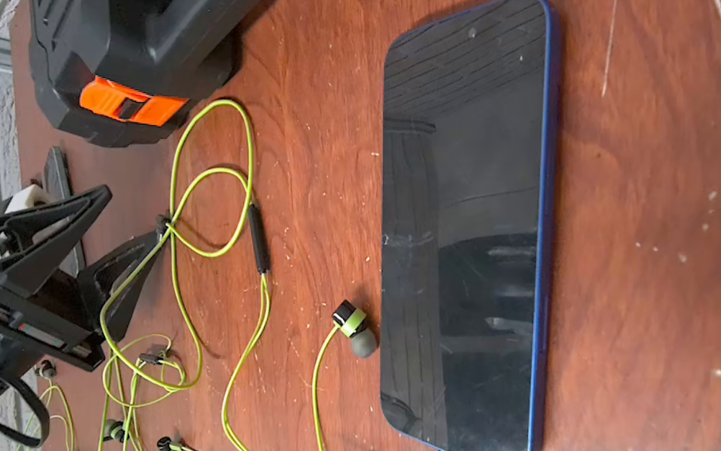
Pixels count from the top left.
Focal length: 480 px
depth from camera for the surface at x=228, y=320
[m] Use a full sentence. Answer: The camera sees the surface at x=228, y=320 at a depth of 0.303 meters.
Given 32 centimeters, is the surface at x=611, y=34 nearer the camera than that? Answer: Yes
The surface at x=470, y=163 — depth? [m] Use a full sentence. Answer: The surface at x=470, y=163 sits 0.167 meters from the camera.
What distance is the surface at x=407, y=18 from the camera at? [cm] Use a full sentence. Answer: The depth of the surface at x=407, y=18 is 20.0 centimeters.
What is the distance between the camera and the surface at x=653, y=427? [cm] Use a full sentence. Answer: Seen from the camera, the surface at x=653, y=427 lies at a depth of 12.5 centimeters.
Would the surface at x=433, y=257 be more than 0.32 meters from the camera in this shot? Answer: No
